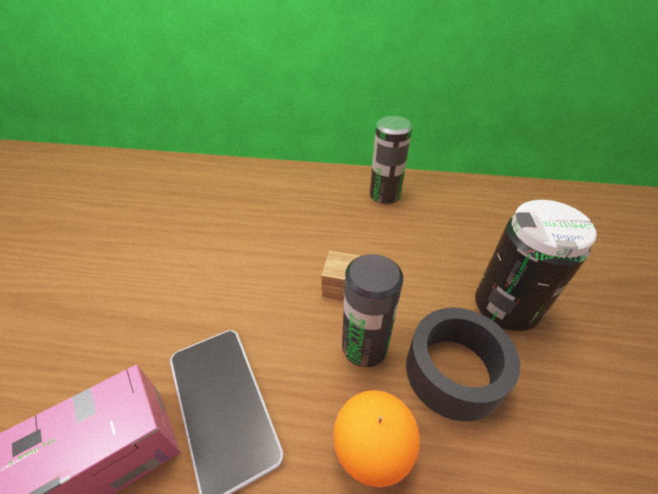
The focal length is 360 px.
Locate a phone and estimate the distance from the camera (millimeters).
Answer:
[224,415], 361 millimeters

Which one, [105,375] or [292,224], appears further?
[292,224]

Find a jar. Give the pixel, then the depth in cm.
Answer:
(534, 263), 35.7 cm

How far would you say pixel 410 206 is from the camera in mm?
606

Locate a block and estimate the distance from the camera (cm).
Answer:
[335,275], 44.3 cm

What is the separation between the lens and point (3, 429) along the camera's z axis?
0.360 metres

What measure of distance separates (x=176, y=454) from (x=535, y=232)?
0.402 m

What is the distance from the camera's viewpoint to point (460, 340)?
42.0cm

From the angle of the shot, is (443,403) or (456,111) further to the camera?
(456,111)

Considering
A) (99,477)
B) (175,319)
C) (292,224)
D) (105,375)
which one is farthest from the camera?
(292,224)

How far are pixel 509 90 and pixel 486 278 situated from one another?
442 millimetres

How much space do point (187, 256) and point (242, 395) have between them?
0.236m

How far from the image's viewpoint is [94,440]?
0.291 m

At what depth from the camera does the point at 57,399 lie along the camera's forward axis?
0.381 meters

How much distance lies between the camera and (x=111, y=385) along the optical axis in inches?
12.69

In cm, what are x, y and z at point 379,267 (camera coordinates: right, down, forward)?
(4.6, 1.9, 33.1)

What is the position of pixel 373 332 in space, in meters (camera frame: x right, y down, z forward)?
(0.042, 0.082, 0.349)

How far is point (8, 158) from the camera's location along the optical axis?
71.4 centimetres

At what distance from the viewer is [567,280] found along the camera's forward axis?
14.50 inches

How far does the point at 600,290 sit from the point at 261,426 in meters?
0.461
